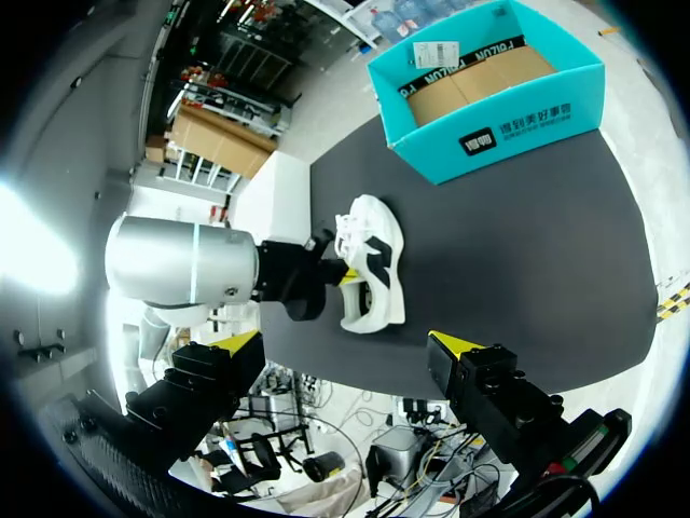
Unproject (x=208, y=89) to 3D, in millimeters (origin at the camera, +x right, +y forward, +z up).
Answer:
(-2013, 2205, 2408)

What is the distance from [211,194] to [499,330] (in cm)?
578.7

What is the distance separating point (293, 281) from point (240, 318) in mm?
3459

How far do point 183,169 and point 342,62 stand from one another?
4.167 meters

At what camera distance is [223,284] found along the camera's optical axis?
228mm

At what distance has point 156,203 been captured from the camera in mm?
3638

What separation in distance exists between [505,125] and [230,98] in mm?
3799

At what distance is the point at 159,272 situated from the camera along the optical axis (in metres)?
0.175

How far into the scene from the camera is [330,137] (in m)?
2.197

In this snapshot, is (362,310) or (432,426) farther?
(432,426)

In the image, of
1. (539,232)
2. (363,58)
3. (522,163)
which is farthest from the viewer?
(363,58)

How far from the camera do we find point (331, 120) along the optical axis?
225.0cm

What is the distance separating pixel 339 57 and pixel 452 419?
13.791ft

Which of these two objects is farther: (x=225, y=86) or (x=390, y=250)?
(x=225, y=86)

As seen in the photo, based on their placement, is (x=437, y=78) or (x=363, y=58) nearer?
(x=437, y=78)

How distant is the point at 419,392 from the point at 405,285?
0.719ft

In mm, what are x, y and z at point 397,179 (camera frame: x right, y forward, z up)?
(114, 490, 169)

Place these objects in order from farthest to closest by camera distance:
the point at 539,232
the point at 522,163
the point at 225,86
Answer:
the point at 225,86 > the point at 522,163 > the point at 539,232

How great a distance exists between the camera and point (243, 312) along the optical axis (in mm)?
3165

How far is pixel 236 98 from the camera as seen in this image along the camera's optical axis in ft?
8.631

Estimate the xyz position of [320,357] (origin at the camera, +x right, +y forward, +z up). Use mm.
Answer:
(-73, 590, -288)

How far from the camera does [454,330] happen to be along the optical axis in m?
0.350

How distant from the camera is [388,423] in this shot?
3.722 feet
